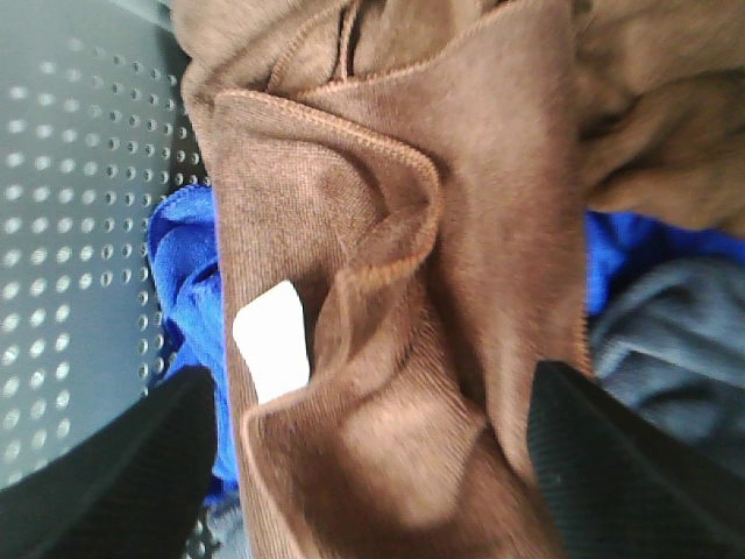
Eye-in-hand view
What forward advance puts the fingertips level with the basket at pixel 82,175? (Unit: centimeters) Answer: About 10.2 centimeters, forward only.
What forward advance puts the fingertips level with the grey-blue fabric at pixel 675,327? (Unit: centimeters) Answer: About 6.8 centimeters, forward only.
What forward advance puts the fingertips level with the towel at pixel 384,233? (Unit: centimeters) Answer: About 7.7 centimeters, forward only.
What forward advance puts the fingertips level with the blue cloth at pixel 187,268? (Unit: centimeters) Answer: About 11.3 centimeters, forward only.
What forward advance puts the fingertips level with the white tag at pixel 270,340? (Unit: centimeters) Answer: About 6.0 centimeters, forward only.
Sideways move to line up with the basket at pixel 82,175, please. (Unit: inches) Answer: From here, 4.0 inches left.
